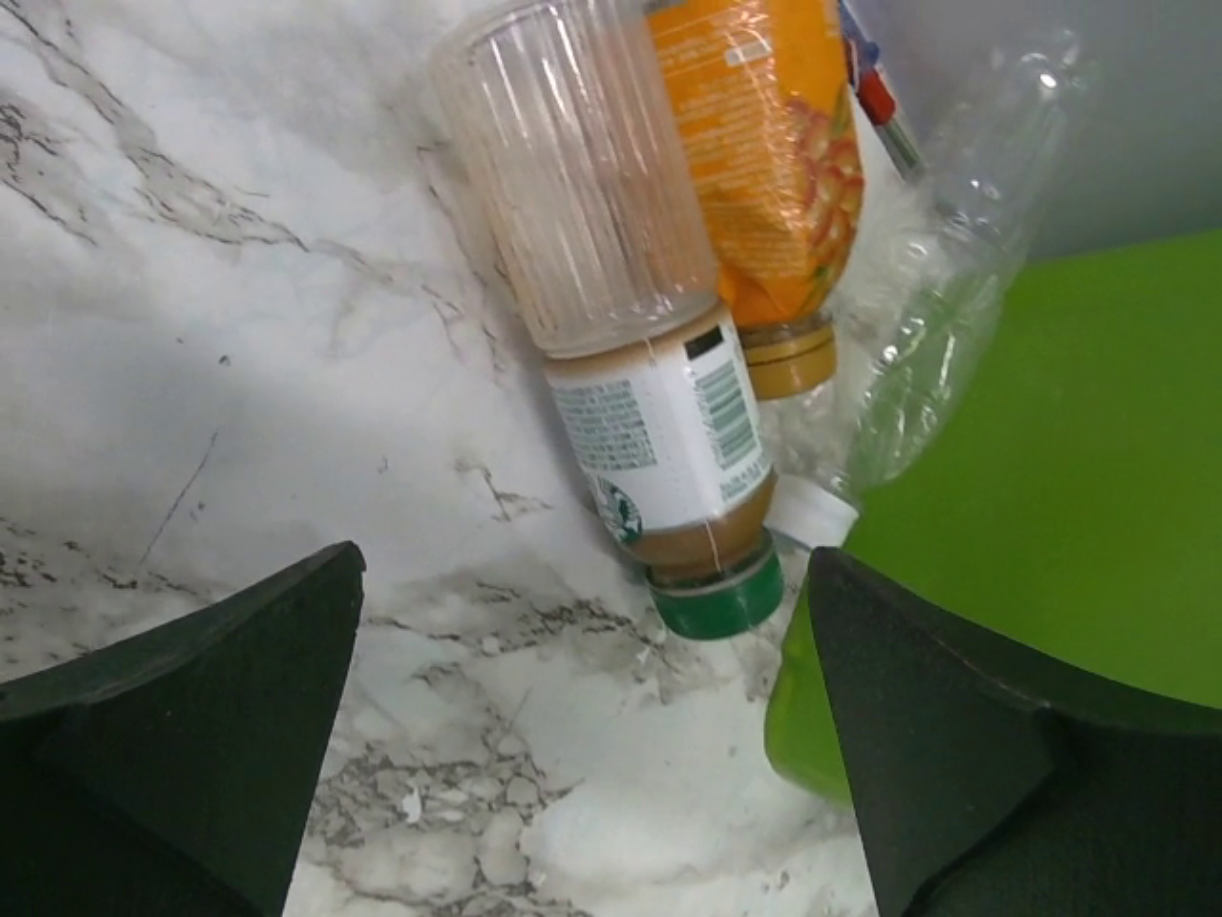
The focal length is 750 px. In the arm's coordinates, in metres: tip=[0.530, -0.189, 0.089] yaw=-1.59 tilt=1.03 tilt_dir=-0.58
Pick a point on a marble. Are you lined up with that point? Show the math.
Marble: at (264, 354)
Where the gripper would land if it went straight down: (428, 527)
Gap right in the image ≈ -0.040 m
Gap up in the image ≈ 0.043 m
Image right, in the arm's axes = (cos(yaw), sin(yaw)) = (cos(-1.59), sin(-1.59)) = (-0.019, -1.000)
Image up, in the arm's axes = (-sin(yaw), cos(yaw)) = (1.000, -0.019)
Move = gap right · image right + gap up · image up = -0.040 · (-0.019, -1.000) + 0.043 · (1.000, -0.019) = (0.044, 0.039) m
New position = tip + move = (0.530, -0.189) + (0.044, 0.039) = (0.574, -0.150) m
Length of the move = √(0.044² + 0.039²) = 0.059 m
Lined up (within 0.02 m)? 0.059 ≥ 0.02, so no
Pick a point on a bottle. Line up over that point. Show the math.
Bottle: at (548, 85)
Where the gripper would land if it went straight down: (428, 527)
Gap right in the image ≈ 0.005 m
Gap up in the image ≈ 0.099 m
Image right, in the arm's axes = (cos(yaw), sin(yaw)) = (cos(-1.59), sin(-1.59)) = (-0.019, -1.000)
Image up, in the arm's axes = (-sin(yaw), cos(yaw)) = (1.000, -0.019)
Move = gap right · image right + gap up · image up = 0.005 · (-0.019, -1.000) + 0.099 · (1.000, -0.019) = (0.099, -0.007) m
New position = tip + move = (0.530, -0.189) + (0.099, -0.007) = (0.629, -0.196) m
Length of the move = √(0.099² + (-0.007)²) = 0.099 m
Lined up to begin with (within 0.02 m)? 0.099 ≥ 0.02, so no
